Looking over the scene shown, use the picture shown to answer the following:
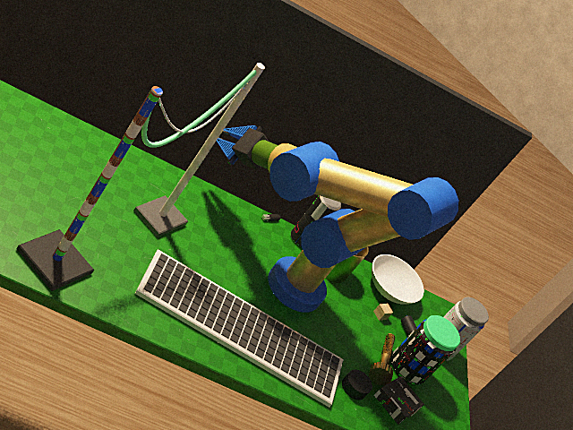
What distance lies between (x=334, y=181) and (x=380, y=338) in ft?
1.427

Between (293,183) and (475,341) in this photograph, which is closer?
(293,183)

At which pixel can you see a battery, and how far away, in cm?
(408, 324), 249.6 cm

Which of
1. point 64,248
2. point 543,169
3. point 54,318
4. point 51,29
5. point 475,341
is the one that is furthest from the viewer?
point 543,169

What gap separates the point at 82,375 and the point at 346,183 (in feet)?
3.777

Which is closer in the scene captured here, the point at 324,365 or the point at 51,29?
the point at 324,365

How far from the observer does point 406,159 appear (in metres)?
2.862

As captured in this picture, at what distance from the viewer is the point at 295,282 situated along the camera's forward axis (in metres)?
2.359

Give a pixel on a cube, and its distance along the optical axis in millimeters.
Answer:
(383, 312), 2477 millimeters

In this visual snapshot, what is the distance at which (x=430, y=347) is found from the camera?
2.328 m

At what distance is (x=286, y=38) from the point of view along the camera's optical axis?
2673 millimetres

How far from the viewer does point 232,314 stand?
2241 millimetres

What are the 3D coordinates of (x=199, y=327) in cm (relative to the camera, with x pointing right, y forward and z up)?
(-16.5, 218.2, -21.2)

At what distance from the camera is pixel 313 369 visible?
2.255 meters

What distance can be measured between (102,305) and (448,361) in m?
0.816

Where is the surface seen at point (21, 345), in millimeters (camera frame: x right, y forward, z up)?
(-679, 2968, -334)

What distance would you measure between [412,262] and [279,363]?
0.939m

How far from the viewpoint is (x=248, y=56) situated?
106.86 inches

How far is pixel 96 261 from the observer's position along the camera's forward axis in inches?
85.66
